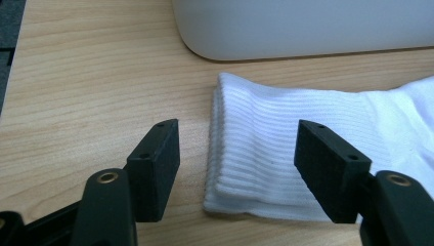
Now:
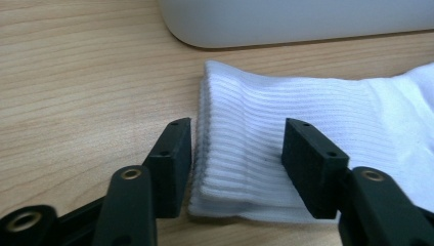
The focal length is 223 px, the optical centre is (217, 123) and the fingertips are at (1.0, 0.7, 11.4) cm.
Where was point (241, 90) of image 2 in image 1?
[250, 100]
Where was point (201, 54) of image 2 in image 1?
[213, 66]
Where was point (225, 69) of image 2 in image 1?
[237, 80]
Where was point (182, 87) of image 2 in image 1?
[196, 96]
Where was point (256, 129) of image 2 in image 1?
[264, 135]
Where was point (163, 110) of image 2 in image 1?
[178, 116]
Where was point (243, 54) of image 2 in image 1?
[251, 67]
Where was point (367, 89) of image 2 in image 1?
[365, 101]
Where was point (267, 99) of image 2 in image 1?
[275, 108]
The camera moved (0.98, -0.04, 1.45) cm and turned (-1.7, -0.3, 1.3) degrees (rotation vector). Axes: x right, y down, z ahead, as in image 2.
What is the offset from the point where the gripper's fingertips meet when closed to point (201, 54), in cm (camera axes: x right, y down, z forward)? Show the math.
Match in image 1: (213, 66)
Lens distortion: small
Without the rotation = (213, 66) rotated by (1.7, 0.3, -1.3) degrees = (213, 59)
Disparity in x = 213 - 201 = 12 px
Pixels from centre = 213 - 217 = -4 px
Depth = (focal length · move right - pixels from centre · move ahead) / disparity = (223 · 0.98 - (-4) · 1.45) / 12 = (218.54 - (-5.8)) / 12 = 224.34 / 12 = 18.7 cm
Right of the camera = (x - centre x) · depth / focal length = (201 - 217) · 18.7 / 223 = -1.3 cm
Down from the camera = (y - centre y) · depth / focal length = (54 - 123) · 18.7 / 223 = -5.8 cm
Offset = (right, down, depth) - fingertips = (-1.3, -5.8, 18.7) - (1.0, 0.7, 11.4) = (-2.3, -6.5, 7.3) cm
Is that point where the fingertips would close? no
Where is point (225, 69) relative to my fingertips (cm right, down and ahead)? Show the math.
Match in image 1: (237, 80)
Lens distortion: small
Without the rotation = (237, 80) rotated by (1.7, 0.3, -1.3) degrees = (237, 73)
Disparity in x = 237 - 225 = 12 px
Pixels from centre = 237 - 217 = 20 px
Depth = (focal length · move right - pixels from centre · move ahead) / disparity = (223 · 0.98 - 20 · 1.45) / 12 = (218.54 - 29) / 12 = 189.54 / 12 = 15.8 cm
Right of the camera = (x - centre x) · depth / focal length = (225 - 217) · 15.8 / 223 = 0.6 cm
Down from the camera = (y - centre y) · depth / focal length = (69 - 123) · 15.8 / 223 = -3.8 cm
Offset = (right, down, depth) - fingertips = (0.6, -3.8, 15.8) - (1.0, 0.7, 11.4) = (-0.4, -4.5, 4.4) cm
Is that point where the fingertips would close? no
